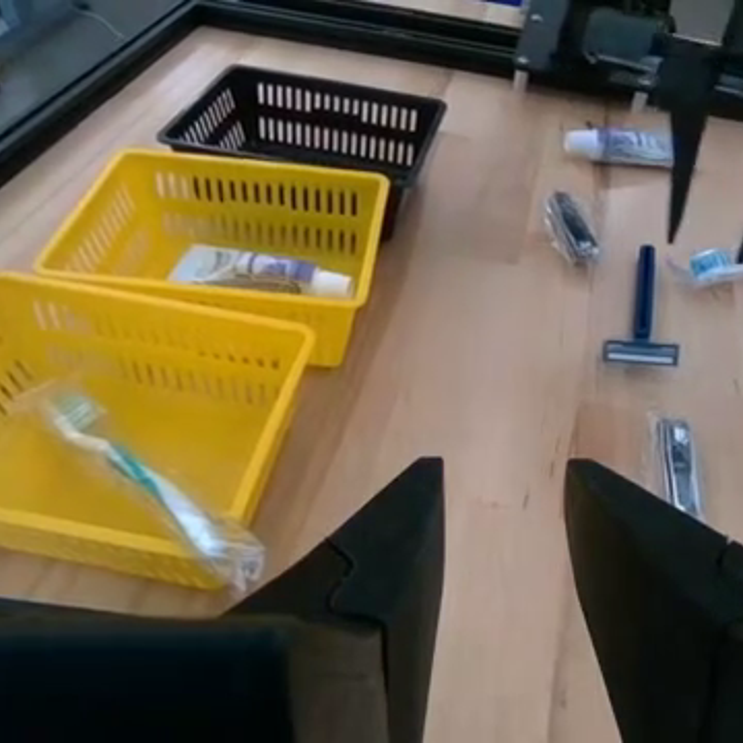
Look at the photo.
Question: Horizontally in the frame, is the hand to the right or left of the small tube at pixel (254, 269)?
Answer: right

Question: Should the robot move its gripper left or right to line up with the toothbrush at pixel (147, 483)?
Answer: left

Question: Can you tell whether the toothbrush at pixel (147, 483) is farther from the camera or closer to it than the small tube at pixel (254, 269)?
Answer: closer

